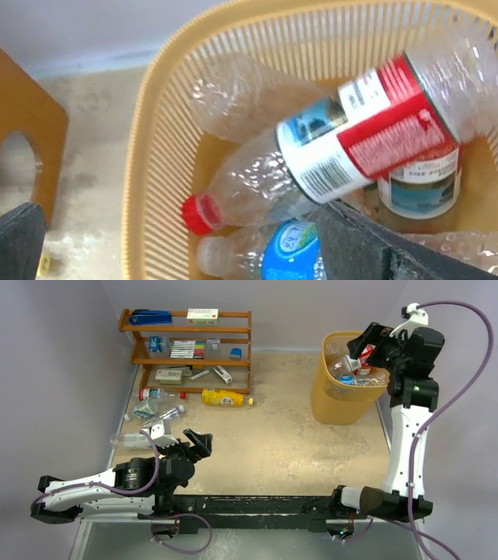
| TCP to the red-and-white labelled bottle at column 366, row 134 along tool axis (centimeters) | 10.3 |
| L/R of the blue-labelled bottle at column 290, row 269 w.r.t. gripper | right |
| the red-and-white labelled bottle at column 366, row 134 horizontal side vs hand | right |
